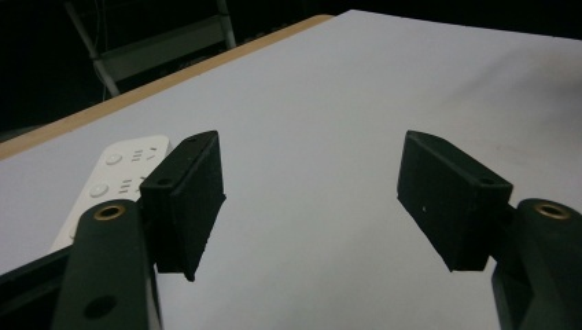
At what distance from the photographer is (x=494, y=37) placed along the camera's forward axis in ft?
1.564

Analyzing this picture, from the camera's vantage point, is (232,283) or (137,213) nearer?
(137,213)

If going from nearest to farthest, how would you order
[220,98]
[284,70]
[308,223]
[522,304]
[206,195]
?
[522,304], [206,195], [308,223], [220,98], [284,70]

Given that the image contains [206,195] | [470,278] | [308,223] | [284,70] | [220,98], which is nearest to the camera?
[206,195]

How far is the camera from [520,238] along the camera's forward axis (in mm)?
66

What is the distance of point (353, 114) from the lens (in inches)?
14.08

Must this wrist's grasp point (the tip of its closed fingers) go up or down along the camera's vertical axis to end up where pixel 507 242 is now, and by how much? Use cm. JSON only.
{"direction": "down", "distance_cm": 1.7}

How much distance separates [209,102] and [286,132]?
0.142 meters

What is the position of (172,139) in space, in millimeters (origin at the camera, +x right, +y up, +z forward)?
(-143, 31, 358)

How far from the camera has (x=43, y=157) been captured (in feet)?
1.171

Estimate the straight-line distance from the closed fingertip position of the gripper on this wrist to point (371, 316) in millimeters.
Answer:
124

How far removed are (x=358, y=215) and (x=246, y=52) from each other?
466 millimetres

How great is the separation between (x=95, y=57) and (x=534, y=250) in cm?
188.1

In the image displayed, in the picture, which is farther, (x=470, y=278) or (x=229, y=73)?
(x=229, y=73)

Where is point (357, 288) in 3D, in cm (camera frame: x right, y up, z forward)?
(4.5, -8.2, 19.9)

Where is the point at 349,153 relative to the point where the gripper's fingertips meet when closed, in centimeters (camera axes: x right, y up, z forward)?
(5.0, 1.4, 19.3)

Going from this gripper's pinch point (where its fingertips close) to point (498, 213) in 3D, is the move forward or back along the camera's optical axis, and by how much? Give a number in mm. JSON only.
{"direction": "back", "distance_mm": 36}

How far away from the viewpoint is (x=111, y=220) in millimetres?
68

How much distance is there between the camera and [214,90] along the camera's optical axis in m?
0.448

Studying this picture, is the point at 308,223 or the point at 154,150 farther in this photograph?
the point at 154,150

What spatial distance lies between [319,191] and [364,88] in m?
0.197

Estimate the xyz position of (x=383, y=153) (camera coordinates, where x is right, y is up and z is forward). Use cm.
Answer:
(9.3, 1.2, 29.9)

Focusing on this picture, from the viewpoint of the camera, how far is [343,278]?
20.5 cm

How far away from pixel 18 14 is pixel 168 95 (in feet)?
4.881

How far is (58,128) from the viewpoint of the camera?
445mm

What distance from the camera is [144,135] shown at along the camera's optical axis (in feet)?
1.217

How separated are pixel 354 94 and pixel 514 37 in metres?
0.299
